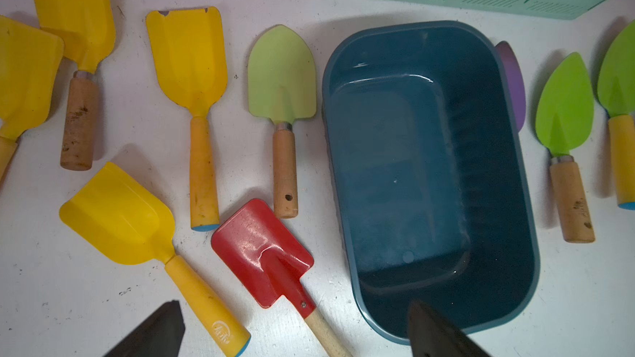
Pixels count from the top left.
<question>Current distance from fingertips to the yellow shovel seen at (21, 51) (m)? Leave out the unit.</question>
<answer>0.321</answer>
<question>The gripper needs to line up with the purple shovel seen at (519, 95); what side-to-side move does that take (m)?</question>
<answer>right: 0.260</answer>
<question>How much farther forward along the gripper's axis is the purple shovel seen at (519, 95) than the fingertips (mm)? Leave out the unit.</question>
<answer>226</answer>
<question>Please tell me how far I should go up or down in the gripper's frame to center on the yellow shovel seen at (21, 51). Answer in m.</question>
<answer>up: 0.086</answer>
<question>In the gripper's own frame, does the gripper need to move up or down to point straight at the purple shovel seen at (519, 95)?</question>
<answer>up</answer>
